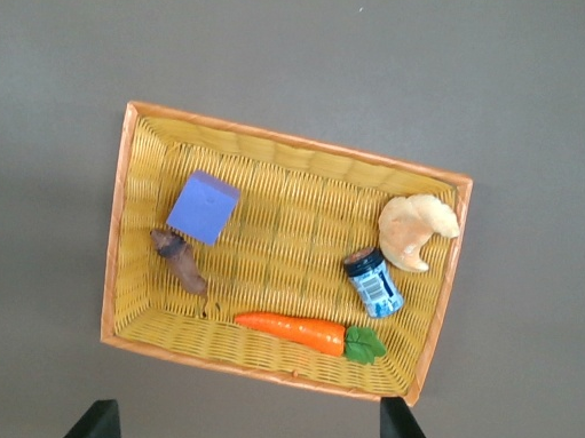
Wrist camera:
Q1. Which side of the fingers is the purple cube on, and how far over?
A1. left by 6.9 centimetres

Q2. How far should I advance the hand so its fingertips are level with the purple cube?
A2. ~33.6 centimetres

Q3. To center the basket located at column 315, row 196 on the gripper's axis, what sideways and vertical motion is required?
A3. right by 5.7 centimetres and up by 7.3 centimetres

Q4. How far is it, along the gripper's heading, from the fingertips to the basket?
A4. ~39.8 centimetres

